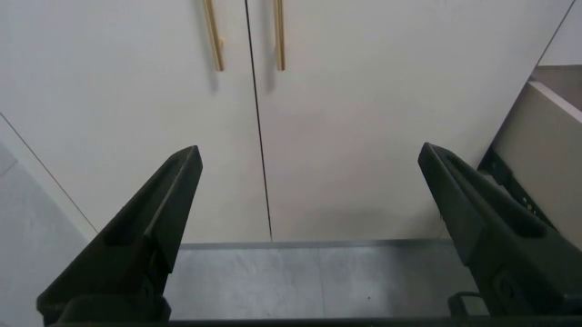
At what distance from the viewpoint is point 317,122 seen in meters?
0.466

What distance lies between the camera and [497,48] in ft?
1.288

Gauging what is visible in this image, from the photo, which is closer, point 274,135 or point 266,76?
point 266,76

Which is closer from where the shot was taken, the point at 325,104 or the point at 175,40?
the point at 175,40

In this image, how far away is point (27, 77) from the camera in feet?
1.317

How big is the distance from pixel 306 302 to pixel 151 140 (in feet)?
1.682

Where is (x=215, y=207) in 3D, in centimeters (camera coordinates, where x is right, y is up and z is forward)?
(-15.1, -8.2, 60.1)

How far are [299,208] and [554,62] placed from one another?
464mm

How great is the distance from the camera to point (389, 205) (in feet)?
2.019

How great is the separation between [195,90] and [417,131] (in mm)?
352

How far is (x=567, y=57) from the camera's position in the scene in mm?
405

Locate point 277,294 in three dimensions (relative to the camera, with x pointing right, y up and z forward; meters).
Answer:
(-0.030, -0.315, 0.729)

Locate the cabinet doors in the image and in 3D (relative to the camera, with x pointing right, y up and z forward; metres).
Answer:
(263,118), at (-0.041, 0.075, 0.457)

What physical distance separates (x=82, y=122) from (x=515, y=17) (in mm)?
616

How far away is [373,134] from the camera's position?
1.595 feet

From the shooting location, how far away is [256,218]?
2.066 ft

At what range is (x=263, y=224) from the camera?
0.649 metres
